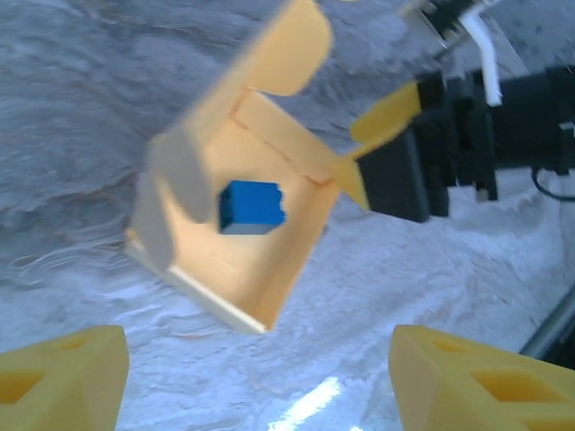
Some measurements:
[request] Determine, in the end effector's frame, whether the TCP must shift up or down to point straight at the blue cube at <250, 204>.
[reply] down
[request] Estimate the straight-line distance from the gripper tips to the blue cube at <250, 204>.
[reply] 19.6 cm
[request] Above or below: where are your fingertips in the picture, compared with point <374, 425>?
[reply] above
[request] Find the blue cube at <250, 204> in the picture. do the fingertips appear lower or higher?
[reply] lower
